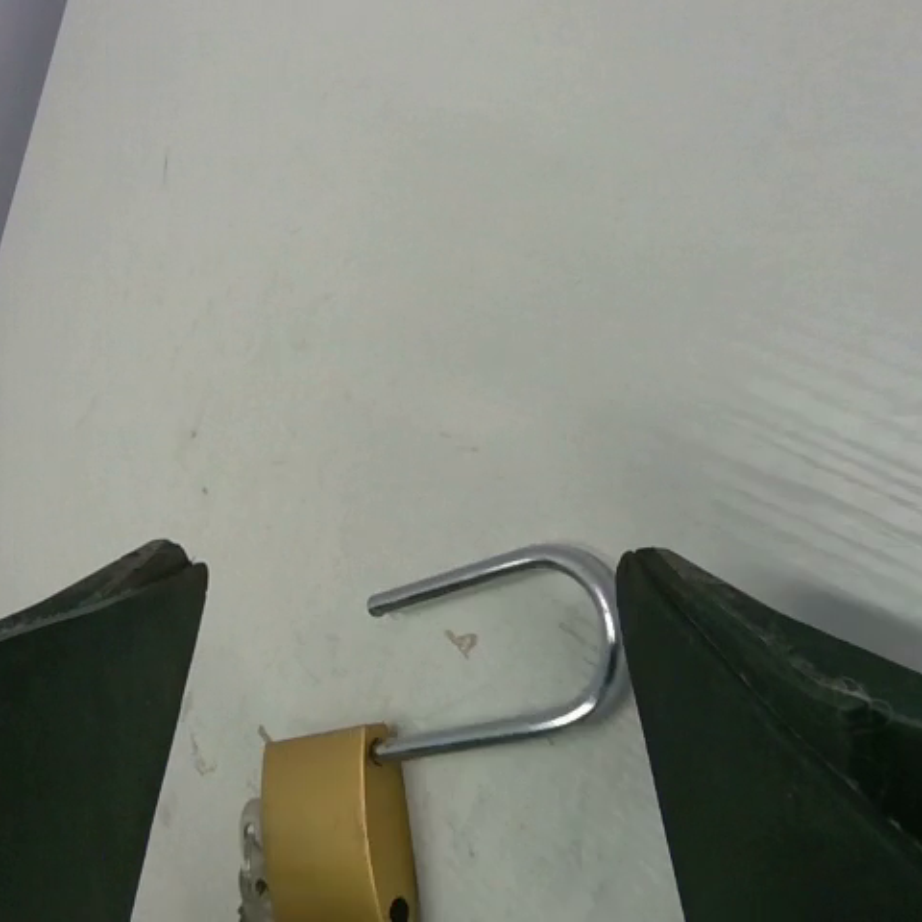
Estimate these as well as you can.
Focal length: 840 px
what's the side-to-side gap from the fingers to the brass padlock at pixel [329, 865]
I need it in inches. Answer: 0.9 to the left
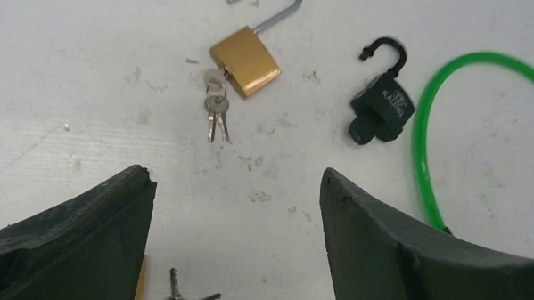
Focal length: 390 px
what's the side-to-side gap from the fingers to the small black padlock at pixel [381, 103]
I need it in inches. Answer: 5.3 to the right
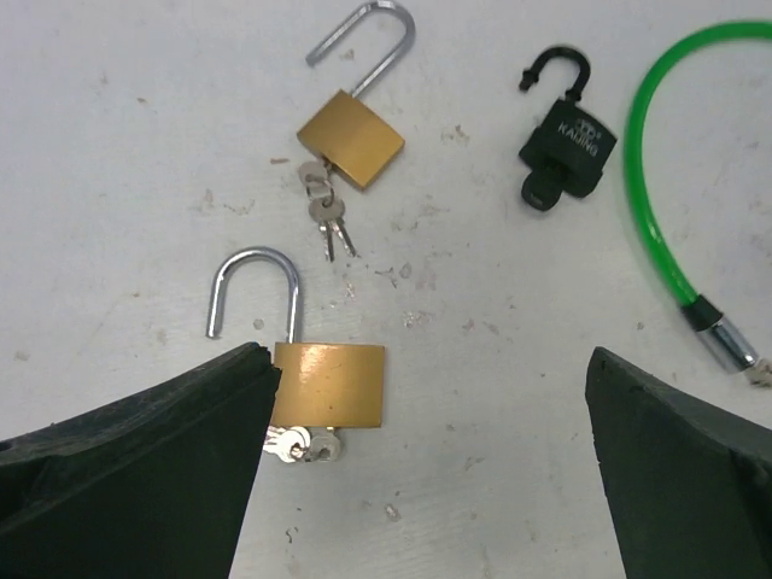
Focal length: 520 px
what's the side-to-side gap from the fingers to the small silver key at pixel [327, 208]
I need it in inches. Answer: 2.9 to the left
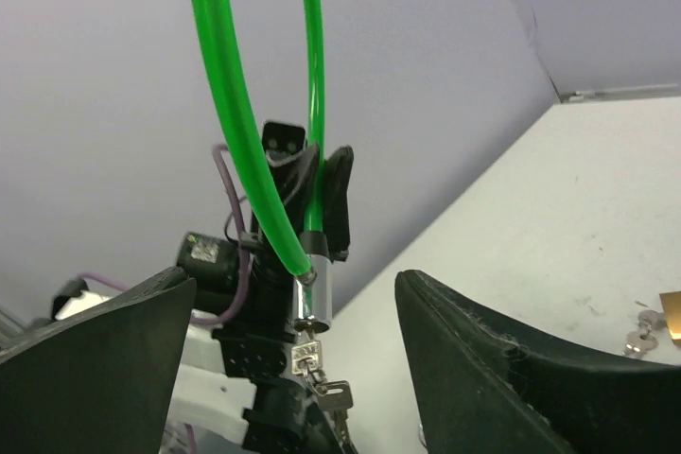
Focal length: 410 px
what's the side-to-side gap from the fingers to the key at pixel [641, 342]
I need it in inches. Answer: 13.4 to the right
